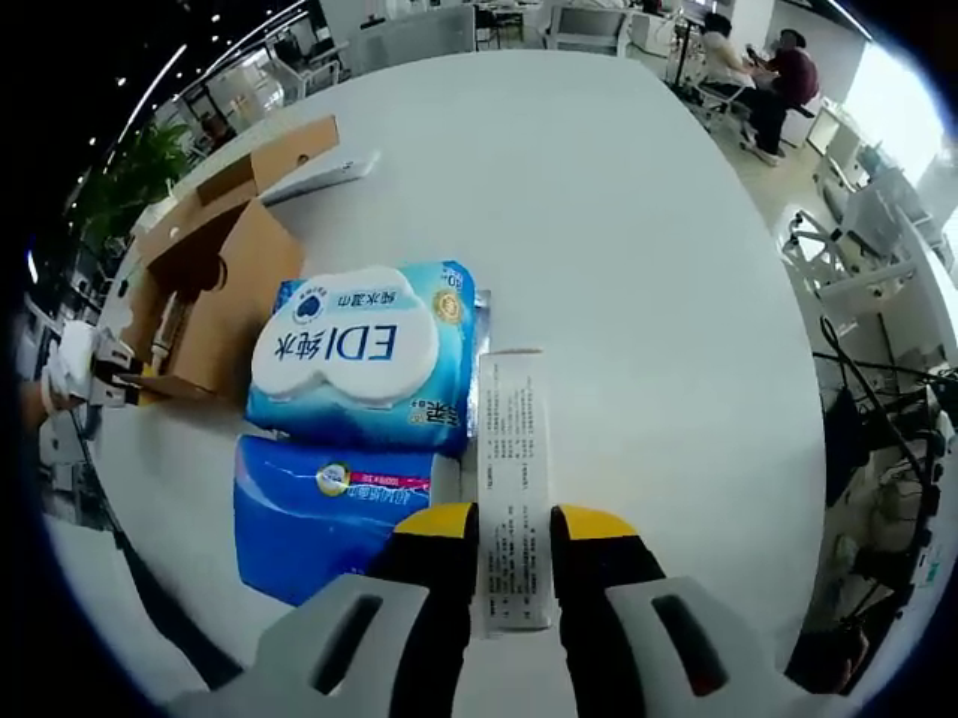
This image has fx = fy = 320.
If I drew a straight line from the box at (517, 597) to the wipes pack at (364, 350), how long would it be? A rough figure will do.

around 12 cm

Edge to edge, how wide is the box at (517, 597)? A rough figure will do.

around 3 cm

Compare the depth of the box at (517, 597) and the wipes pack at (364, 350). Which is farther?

the wipes pack

